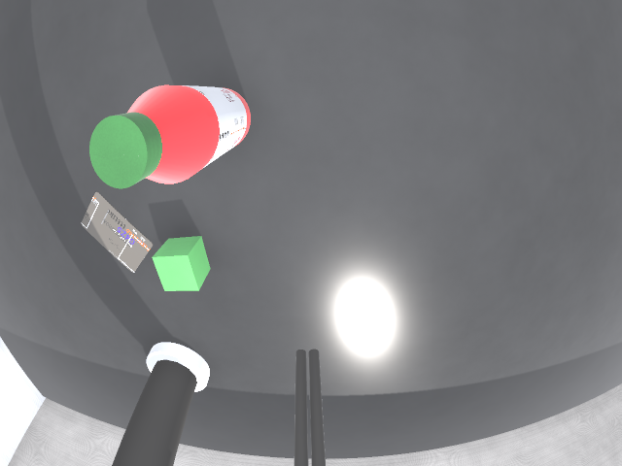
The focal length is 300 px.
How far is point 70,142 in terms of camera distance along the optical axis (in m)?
0.228

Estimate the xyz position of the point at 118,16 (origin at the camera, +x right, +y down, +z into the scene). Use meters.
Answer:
(-0.174, -0.195, 0.179)

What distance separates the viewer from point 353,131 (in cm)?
23.2

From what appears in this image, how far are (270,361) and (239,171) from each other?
0.239 m

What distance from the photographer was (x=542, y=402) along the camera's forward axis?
0.454 m

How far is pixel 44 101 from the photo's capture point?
0.674ft

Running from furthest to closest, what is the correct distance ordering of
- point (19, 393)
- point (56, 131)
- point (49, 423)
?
1. point (49, 423)
2. point (19, 393)
3. point (56, 131)

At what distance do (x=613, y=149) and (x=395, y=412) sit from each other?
0.496 m

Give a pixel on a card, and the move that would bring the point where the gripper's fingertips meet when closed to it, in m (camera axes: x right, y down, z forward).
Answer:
(116, 233), offset (-0.207, -0.043, 0.176)

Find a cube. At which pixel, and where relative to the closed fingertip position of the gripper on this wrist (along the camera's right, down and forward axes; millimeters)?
(182, 264), offset (-112, -15, 148)

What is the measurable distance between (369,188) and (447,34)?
0.154 metres

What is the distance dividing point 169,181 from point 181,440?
61.7 centimetres

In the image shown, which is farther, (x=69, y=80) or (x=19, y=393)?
(x=19, y=393)

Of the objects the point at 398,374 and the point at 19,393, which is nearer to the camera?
the point at 398,374

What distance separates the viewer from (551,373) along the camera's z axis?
400mm

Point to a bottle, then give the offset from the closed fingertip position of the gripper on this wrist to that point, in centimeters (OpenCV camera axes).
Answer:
(168, 135), offset (-6.0, -8.5, 1.8)

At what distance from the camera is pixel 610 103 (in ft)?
0.645

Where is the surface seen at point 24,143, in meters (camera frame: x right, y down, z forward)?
(-0.335, -0.105, 0.223)

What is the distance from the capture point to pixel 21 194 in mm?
250

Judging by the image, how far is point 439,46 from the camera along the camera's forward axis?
0.645ft
